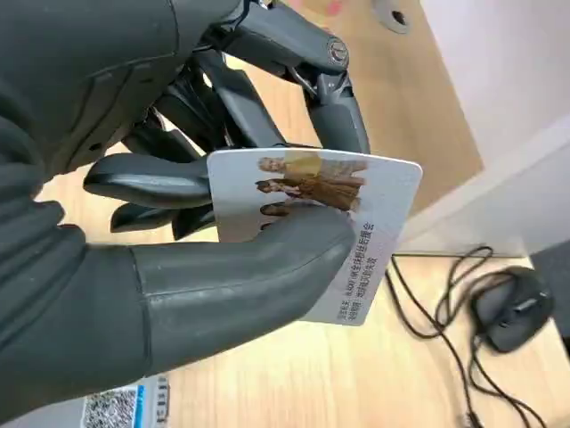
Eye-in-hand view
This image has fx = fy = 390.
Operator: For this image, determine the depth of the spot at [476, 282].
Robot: Depth: 40.9cm.
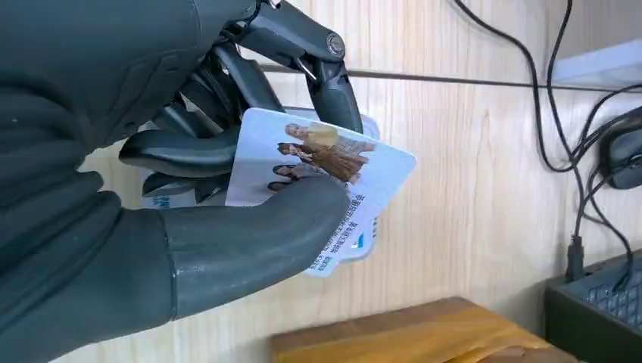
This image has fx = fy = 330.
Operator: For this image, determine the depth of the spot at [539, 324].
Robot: Depth: 35.1cm.
